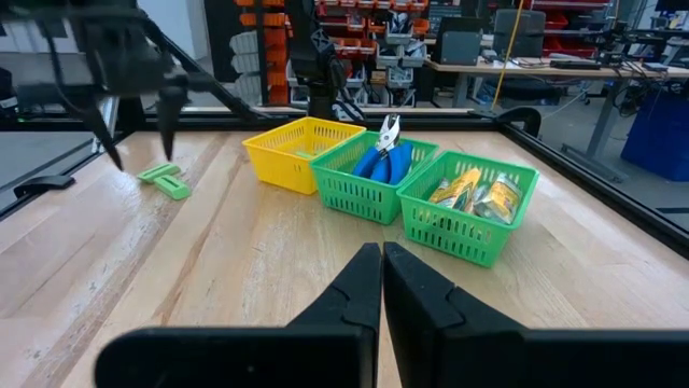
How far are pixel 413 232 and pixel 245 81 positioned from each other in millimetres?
2680

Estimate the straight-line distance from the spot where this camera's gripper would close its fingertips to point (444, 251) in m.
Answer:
0.259

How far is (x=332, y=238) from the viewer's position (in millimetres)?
369

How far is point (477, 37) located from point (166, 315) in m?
2.339

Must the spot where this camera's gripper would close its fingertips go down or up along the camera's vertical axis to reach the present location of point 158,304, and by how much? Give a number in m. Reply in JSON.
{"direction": "down", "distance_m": 0.069}

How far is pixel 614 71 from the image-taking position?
2.247m

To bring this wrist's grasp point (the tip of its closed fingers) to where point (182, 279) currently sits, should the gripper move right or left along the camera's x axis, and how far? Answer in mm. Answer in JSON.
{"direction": "left", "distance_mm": 157}

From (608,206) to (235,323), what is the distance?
18.46 inches

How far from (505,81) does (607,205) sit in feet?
8.148

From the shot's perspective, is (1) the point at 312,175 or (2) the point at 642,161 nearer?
(1) the point at 312,175

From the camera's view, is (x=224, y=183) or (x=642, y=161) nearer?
(x=224, y=183)

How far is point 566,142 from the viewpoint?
298.7cm

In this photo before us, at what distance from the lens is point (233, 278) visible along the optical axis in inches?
12.27

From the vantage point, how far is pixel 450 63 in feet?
7.113

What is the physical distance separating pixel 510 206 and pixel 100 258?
0.405 m

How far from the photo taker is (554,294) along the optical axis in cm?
30.2

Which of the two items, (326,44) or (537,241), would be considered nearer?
(537,241)

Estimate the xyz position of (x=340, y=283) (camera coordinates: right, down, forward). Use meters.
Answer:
(-0.001, 0.019, 0.076)

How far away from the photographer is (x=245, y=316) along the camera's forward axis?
27.3 cm

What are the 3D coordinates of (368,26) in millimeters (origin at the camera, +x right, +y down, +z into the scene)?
(130, -1011, 2062)

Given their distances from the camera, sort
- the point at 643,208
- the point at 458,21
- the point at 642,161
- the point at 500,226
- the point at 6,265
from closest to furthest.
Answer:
the point at 500,226 < the point at 6,265 < the point at 643,208 < the point at 458,21 < the point at 642,161

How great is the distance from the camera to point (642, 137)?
2.709 meters

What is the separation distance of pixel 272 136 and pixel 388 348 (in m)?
0.352

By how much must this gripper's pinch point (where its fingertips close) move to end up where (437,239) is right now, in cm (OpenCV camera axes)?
(7.9, 2.4, 23.5)

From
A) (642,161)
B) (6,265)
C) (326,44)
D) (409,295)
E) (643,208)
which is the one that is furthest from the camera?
(642,161)

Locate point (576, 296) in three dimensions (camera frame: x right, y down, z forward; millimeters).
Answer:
(199, 86, 300)

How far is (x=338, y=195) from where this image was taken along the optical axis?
15.57 inches
